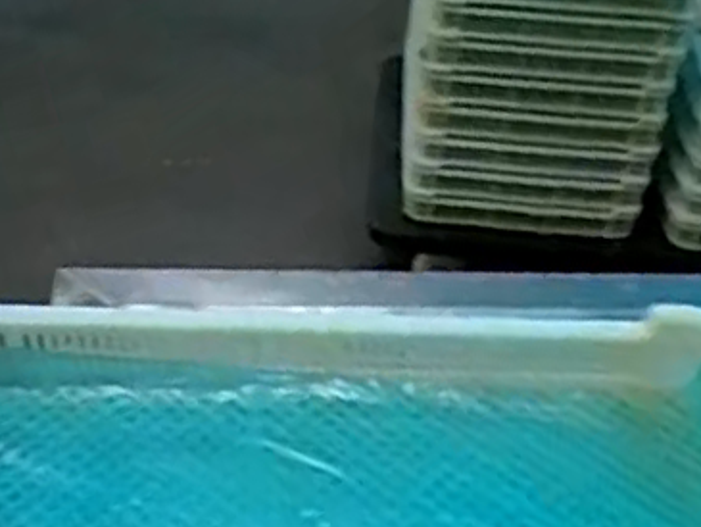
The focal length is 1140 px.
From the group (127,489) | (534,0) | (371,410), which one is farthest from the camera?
(534,0)

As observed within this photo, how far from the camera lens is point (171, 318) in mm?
743

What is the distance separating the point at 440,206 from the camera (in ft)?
6.524

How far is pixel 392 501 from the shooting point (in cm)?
66.1

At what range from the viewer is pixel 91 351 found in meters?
0.710

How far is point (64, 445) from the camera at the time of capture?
0.667 meters

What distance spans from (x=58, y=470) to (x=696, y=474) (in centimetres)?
37.1

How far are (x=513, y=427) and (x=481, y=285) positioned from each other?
0.147 m

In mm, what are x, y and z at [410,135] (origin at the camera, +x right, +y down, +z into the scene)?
(101, -219, 1955)

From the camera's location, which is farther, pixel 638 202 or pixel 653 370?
pixel 638 202

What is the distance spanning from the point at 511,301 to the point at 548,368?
8.9cm

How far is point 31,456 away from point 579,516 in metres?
0.315

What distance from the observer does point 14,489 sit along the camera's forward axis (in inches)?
25.34

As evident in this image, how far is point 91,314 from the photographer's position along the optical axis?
0.707 metres

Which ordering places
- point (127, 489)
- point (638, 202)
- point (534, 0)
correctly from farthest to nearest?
point (638, 202), point (534, 0), point (127, 489)

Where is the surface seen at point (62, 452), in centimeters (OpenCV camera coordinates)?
(-16.8, 11.0, 66.4)

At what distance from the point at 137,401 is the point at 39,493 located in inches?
3.22

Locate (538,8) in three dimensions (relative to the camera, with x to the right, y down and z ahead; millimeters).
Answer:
(279, -378, 1700)

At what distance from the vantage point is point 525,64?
1778mm

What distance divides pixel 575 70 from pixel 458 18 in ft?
0.659

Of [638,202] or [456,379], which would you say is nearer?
[456,379]

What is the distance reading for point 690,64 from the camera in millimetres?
1804
